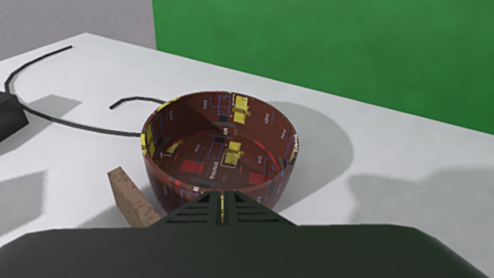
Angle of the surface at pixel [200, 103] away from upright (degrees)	1
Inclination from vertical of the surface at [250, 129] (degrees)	7
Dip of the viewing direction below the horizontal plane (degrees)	40
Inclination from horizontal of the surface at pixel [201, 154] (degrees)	0
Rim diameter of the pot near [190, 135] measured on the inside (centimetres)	10
